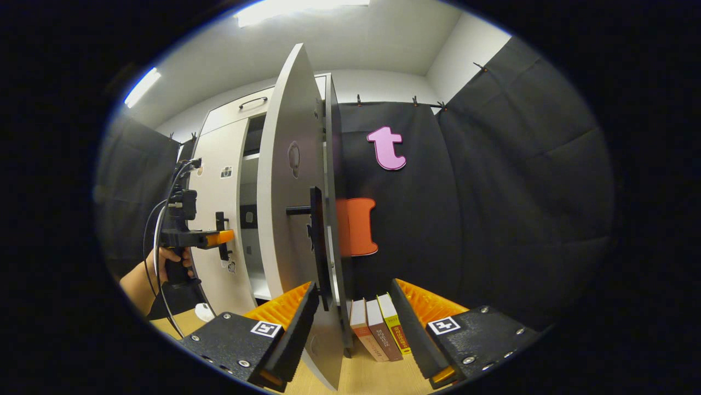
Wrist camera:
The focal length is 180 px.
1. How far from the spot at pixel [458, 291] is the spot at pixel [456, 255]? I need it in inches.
9.8
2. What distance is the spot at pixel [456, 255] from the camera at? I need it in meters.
0.755
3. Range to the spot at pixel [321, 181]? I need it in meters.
0.377
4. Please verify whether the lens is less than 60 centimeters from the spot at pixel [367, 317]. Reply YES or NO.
YES
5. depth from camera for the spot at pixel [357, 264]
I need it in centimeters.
79.5
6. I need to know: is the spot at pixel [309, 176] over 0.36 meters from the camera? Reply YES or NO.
NO
